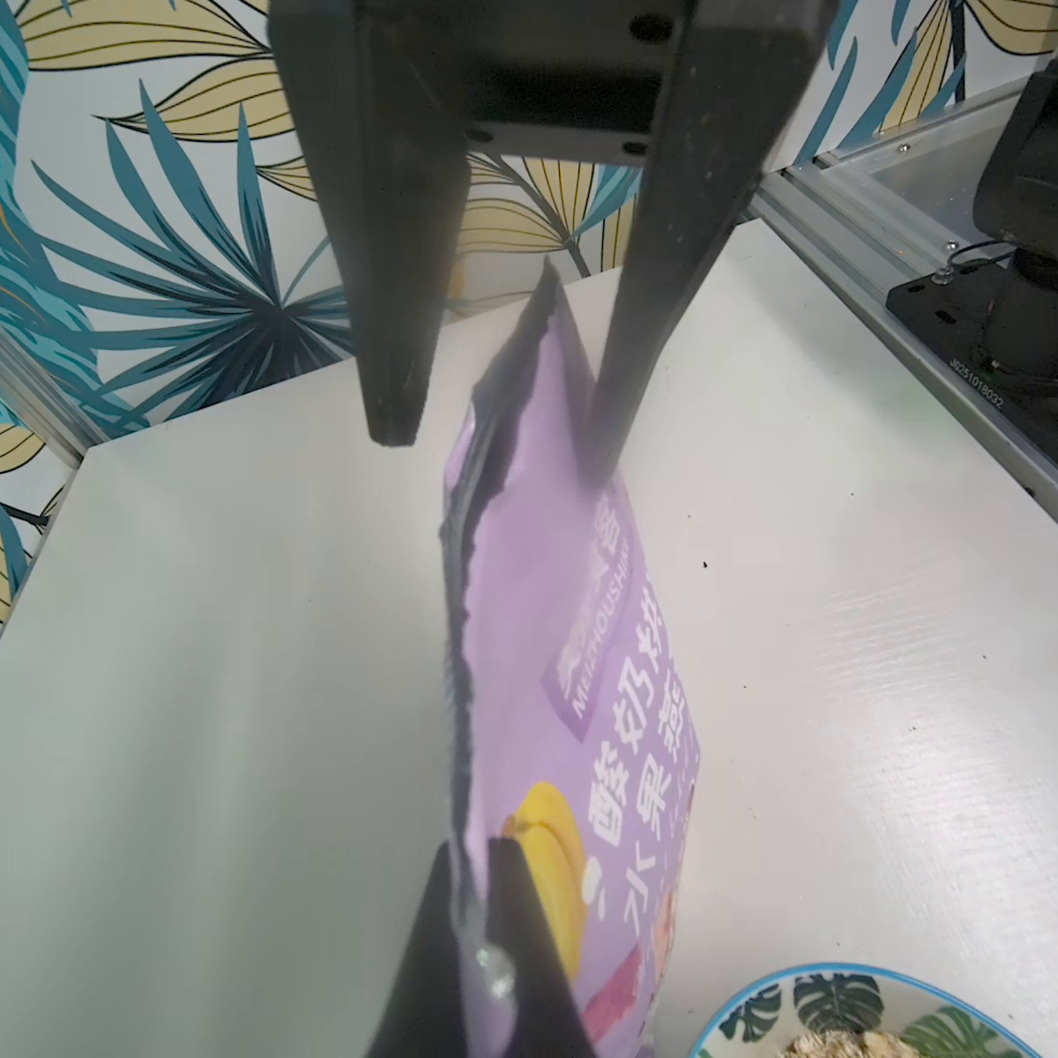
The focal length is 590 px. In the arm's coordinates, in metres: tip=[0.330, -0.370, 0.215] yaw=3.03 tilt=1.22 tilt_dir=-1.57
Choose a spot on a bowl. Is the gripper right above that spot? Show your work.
Bowl: at (821, 997)
Where the gripper would land: (477, 859)
Offset right in the picture ≈ 0.067 m
Offset up in the picture ≈ -0.006 m
Picture right, in the arm's axes = (cos(yaw), sin(yaw)) = (cos(3.03), sin(3.03)) = (-0.994, 0.111)
Picture up, in the arm's axes = (-sin(yaw), cos(yaw)) = (-0.111, -0.994)
Move = offset right × picture right + offset up × picture up = 0.067 × (-0.994, 0.111) + (-0.006) × (-0.111, -0.994) = (-0.066, 0.013) m
Target = tip + move = (0.330, -0.370) + (-0.066, 0.013) = (0.264, -0.357) m
Length of the move = √((-0.066)² + 0.013²) = 0.067 m
Lined up (within 0.02 m)? 0.067 ≥ 0.02, so no
